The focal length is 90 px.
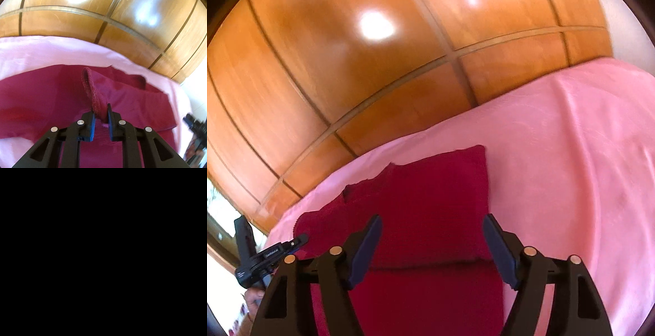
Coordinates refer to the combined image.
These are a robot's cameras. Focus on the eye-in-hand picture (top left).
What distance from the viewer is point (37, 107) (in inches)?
4.36

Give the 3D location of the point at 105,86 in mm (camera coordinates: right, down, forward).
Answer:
(5, 5, 188)

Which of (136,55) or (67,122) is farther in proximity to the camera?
(136,55)

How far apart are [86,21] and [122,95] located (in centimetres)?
30.5

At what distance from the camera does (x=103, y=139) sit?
129 mm

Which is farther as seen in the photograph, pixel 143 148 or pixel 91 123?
pixel 91 123

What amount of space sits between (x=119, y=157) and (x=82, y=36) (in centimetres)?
41.8

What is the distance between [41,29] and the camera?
0.242 meters

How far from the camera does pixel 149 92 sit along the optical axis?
25.1cm

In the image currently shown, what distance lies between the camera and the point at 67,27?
0.903ft

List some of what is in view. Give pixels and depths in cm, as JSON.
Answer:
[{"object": "pink bedsheet", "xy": [31, 54], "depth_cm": 18.6}, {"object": "dark red knitted sweater", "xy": [45, 103], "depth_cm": 12.2}]

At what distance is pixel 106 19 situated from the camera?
275mm

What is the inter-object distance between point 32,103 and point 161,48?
0.613 meters

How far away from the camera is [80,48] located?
292 mm

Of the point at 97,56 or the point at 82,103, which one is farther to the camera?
the point at 97,56

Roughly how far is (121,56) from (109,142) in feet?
1.211

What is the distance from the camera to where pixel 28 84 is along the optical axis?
121 millimetres

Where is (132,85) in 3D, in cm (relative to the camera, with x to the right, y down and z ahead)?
(8.6, 0.5, 25.1)
